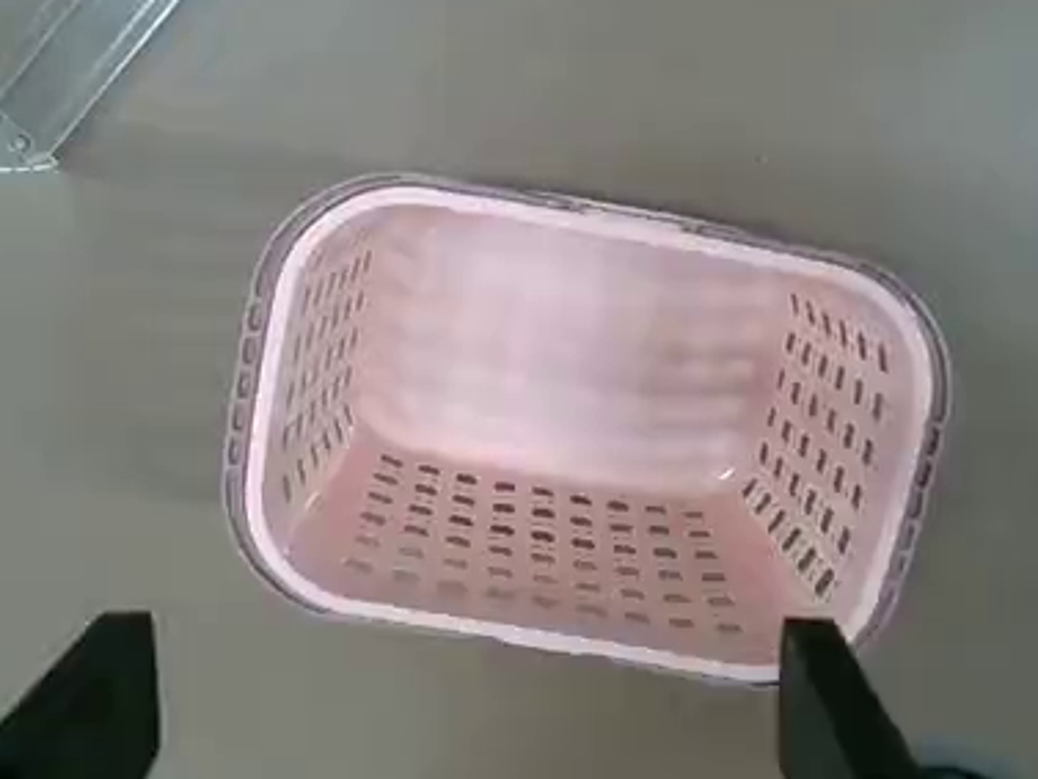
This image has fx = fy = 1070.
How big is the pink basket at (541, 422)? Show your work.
Physical size ≈ 29.6 cm
Edge pixels: (237, 372), (925, 484)
Apparent size = sqrt((925 - 237)^2 + (484 - 372)^2) = 697 px
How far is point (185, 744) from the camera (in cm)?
66.8
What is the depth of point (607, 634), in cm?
48.6
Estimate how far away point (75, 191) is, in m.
0.60
